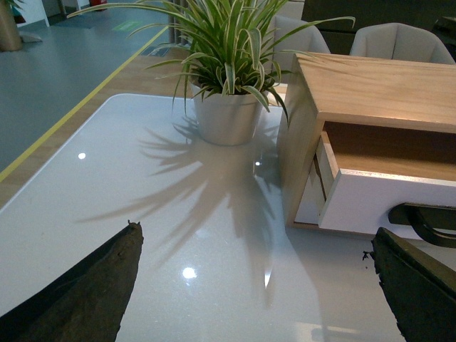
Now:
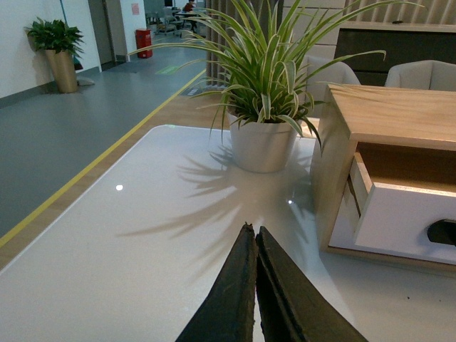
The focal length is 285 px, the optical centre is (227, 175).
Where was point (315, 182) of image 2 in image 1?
[282, 155]
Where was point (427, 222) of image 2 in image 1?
[389, 205]
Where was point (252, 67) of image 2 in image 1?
[215, 31]
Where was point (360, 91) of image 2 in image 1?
[328, 61]
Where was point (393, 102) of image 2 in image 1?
[360, 74]
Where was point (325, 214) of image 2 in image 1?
[291, 191]
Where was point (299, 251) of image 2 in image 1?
[266, 228]
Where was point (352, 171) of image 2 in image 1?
[318, 151]
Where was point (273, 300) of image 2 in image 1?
on the gripper
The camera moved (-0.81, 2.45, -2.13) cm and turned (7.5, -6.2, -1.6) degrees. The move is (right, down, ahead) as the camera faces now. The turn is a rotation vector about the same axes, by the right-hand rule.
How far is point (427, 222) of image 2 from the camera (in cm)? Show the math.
In image 1: (389, 205)
Lens distortion: small
Corrected for the turn = (389, 205) rotated by (-7.5, 6.2, 1.6) degrees = (436, 253)
Parallax in y = 253 − 222 = 31 px
Pixels from centre = 253 − 175 = 78 px
Depth = (focal length × move down − pixels from centre × move ahead) / parallax = (285 × 2.45 − 78 × (-2.13)) / 31 = (698.25 − (-166.14)) / 31 = 864.39 / 31 = 27.9 cm
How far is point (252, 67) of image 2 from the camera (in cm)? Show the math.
In image 1: (215, 31)
Lens distortion: small
Corrected for the turn = (215, 31) rotated by (-7.5, 6.2, 1.6) degrees = (249, 75)
Parallax in y = 75 − 67 = 8 px, too small to triangulate
Depth by eye ≈ 56.5 cm
